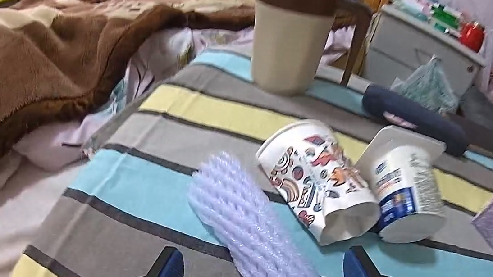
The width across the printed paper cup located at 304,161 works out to 4.9cm.
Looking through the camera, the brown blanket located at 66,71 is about 32.5cm away.
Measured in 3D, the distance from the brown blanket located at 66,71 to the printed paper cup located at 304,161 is 39.6cm.
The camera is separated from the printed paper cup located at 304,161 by 17.5cm.
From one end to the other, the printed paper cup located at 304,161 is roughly 8.7cm.
